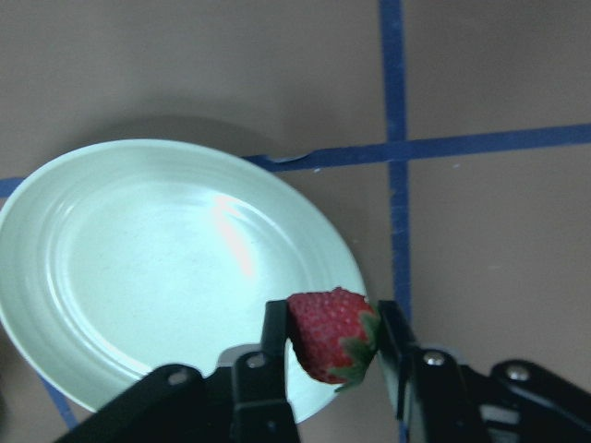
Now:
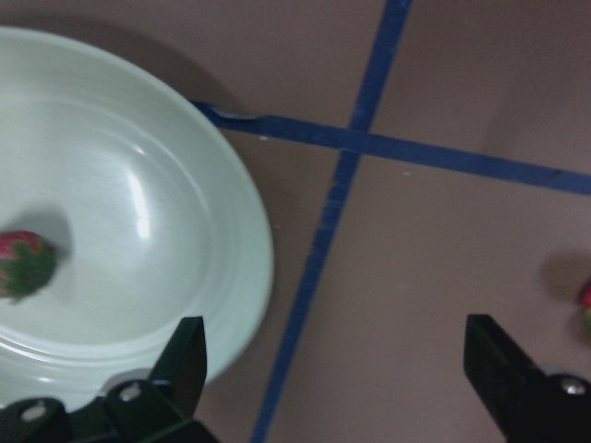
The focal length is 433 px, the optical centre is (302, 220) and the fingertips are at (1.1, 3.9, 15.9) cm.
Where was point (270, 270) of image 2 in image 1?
[360, 281]
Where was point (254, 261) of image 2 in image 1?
[346, 276]
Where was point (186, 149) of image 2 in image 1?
[258, 197]
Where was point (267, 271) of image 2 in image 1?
[358, 282]
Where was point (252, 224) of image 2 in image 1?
[332, 245]
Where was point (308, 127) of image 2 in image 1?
[352, 151]
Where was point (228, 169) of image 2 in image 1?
[297, 205]
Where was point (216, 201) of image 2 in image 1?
[297, 233]
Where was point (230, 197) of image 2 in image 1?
[305, 227]
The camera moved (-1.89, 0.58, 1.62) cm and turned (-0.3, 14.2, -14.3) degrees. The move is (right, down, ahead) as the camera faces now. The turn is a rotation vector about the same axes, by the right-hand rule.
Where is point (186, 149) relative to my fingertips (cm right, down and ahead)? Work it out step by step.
Match in image 1: (258, 197)
Lens distortion: small
With the camera's turn undone = (258, 197) rotated by (0.3, -14.2, 14.3) degrees = (154, 169)
Disparity in x = 154 - 186 = -32 px
Pixels from centre = 154 - 302 = -148 px
Depth = (focal length * move right - pixels from centre * move ahead) / disparity = (433 * (-1.89) - (-148) * 1.62) / (-32) = (-818.37 - (-239.76)) / (-32) = -578.61 / (-32) = 18.1 cm
Right of the camera = (x - centre x) * depth / focal length = (186 - 302) * 18.1 / 433 = -4.8 cm
Down from the camera = (y - centre y) * depth / focal length = (149 - 220) * 18.1 / 433 = -3.0 cm
From the fingertips = (right, down, depth) - fingertips = (-4.8, -3.0, 18.1) - (1.1, 3.9, 15.9) = (-5.9, -6.9, 2.2) cm
Between the fingers? no
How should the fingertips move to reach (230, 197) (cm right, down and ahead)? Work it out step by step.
Match in image 1: (305, 227)
Lens distortion: small
With the camera's turn undone = (305, 227) rotated by (0.3, -14.2, 14.3) degrees = (195, 212)
Disparity in x = 195 - 230 = -35 px
Pixels from centre = 195 - 302 = -107 px
Depth = (focal length * move right - pixels from centre * move ahead) / disparity = (433 * (-1.89) - (-107) * 1.62) / (-35) = (-818.37 - (-173.34)) / (-35) = -645.03 / (-35) = 18.4 cm
Right of the camera = (x - centre x) * depth / focal length = (230 - 302) * 18.4 / 433 = -3.1 cm
Down from the camera = (y - centre y) * depth / focal length = (197 - 220) * 18.4 / 433 = -1.0 cm
From the fingertips = (right, down, depth) - fingertips = (-3.1, -1.0, 18.4) - (1.1, 3.9, 15.9) = (-4.2, -4.9, 2.5) cm
Between the fingers? no
